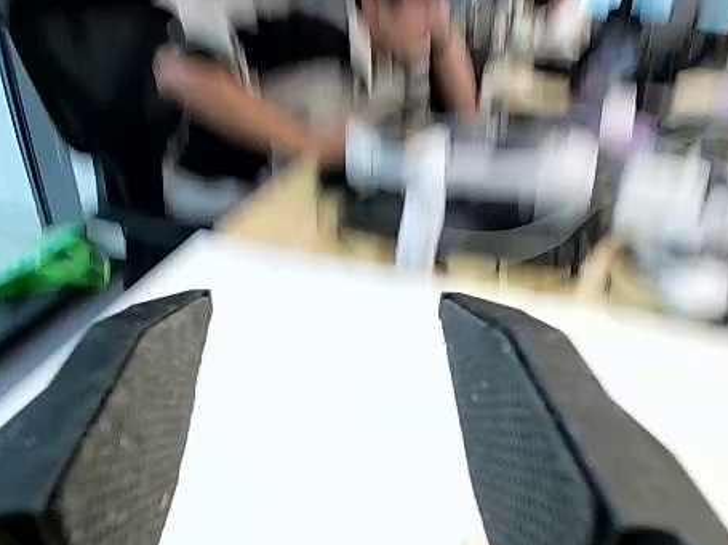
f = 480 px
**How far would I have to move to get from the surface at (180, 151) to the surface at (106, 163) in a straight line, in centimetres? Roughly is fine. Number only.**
14

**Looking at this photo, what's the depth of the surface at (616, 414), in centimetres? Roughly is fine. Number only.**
6

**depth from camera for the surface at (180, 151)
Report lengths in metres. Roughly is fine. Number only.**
0.94

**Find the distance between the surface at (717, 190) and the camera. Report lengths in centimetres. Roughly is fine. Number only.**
54

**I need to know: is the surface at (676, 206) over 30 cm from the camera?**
yes

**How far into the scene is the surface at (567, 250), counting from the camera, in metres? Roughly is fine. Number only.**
0.53

